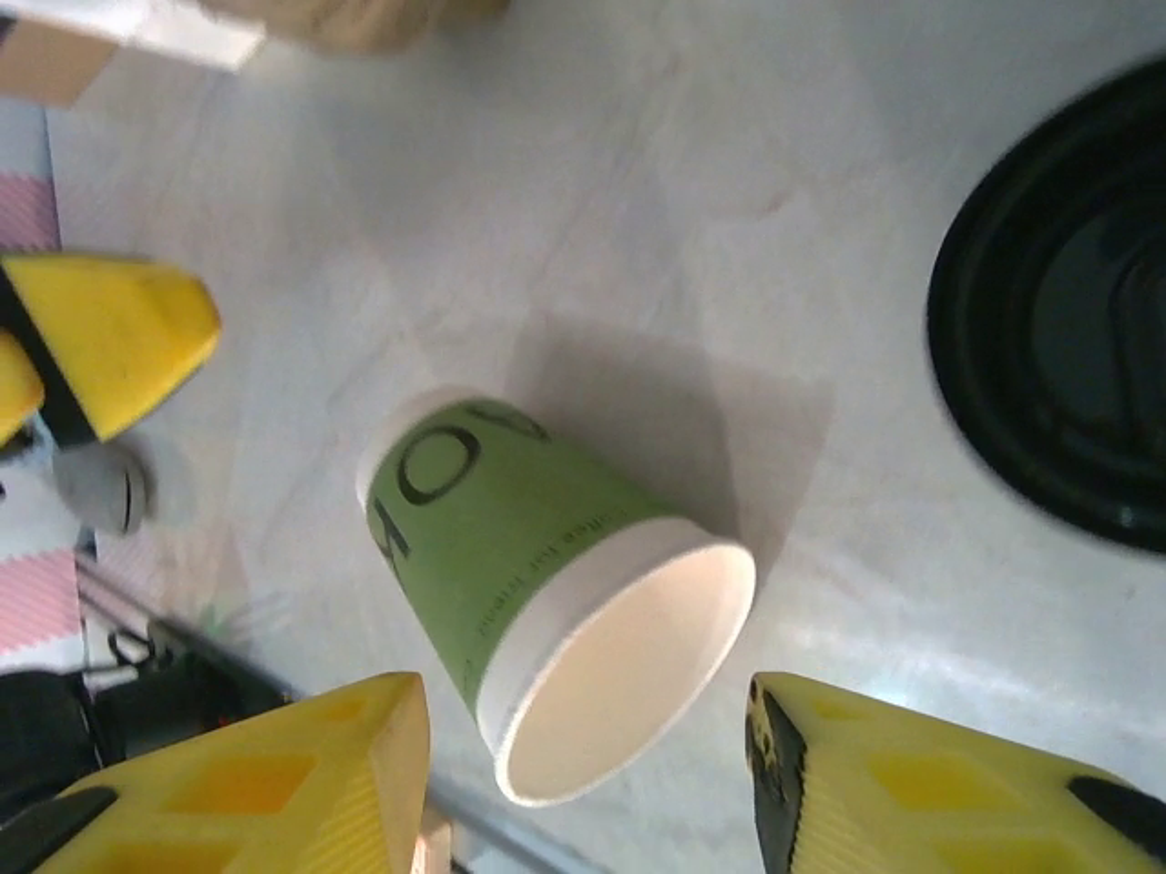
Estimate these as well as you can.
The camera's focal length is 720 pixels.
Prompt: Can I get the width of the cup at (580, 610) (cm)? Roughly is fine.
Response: 7 cm

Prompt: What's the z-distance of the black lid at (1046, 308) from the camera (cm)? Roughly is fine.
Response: 15 cm

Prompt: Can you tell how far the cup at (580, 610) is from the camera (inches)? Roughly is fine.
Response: 6 in

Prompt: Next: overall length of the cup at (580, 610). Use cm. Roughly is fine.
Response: 11 cm

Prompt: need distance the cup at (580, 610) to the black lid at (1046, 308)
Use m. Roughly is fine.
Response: 0.12 m

